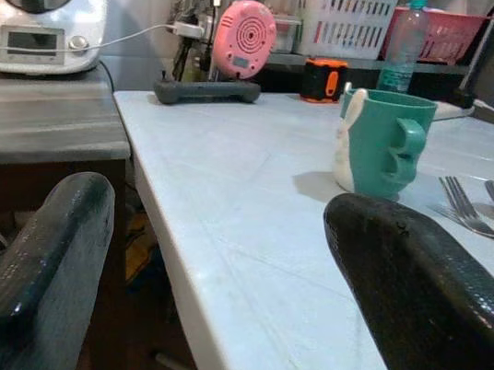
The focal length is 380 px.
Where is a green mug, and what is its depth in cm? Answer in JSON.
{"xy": [386, 124], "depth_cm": 32.7}
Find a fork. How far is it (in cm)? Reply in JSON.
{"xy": [460, 202], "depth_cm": 35.4}
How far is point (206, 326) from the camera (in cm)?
21.0
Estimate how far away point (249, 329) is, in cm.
20.5
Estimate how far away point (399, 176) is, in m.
0.333
